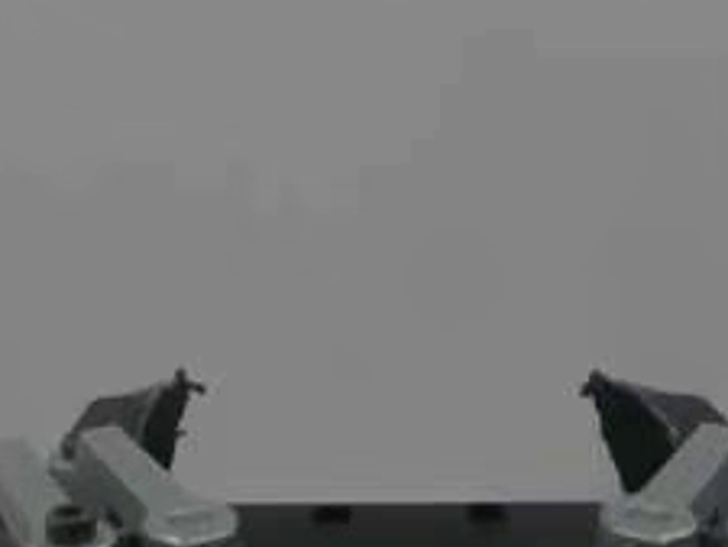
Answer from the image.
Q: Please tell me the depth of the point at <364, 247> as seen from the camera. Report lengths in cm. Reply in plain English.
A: As far as I can tell, the point at <364, 247> is 59.8 centimetres from the camera.
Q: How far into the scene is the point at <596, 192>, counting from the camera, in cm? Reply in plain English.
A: As far as I can tell, the point at <596, 192> is 62.6 centimetres from the camera.
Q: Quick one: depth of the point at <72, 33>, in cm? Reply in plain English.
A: The camera is separated from the point at <72, 33> by 55.8 centimetres.
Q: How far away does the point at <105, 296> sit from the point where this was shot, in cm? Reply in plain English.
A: The point at <105, 296> lies at roughly 58.1 centimetres from the camera.
